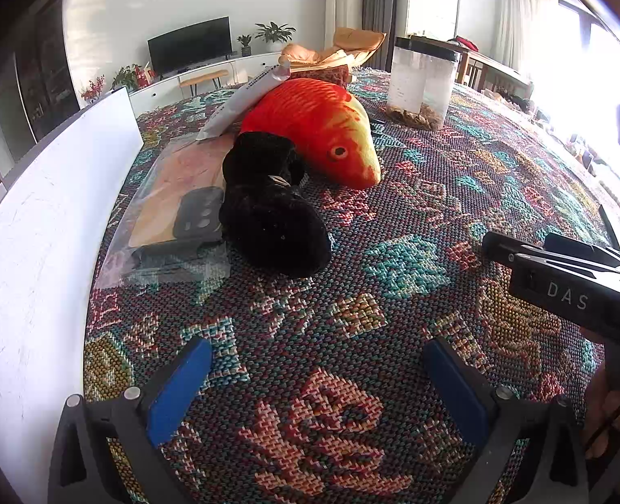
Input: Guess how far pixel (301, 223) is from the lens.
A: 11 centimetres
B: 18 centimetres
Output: A: 11 centimetres
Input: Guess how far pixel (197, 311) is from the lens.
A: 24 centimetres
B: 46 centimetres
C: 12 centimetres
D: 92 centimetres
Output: C: 12 centimetres
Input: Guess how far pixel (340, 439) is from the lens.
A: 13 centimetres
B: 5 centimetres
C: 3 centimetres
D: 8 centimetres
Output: D: 8 centimetres
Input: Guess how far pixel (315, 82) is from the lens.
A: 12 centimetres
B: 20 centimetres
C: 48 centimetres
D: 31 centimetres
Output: B: 20 centimetres
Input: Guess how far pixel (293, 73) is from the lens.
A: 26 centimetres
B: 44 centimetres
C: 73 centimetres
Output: A: 26 centimetres
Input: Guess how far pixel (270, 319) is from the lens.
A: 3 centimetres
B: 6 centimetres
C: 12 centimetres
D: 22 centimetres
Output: C: 12 centimetres
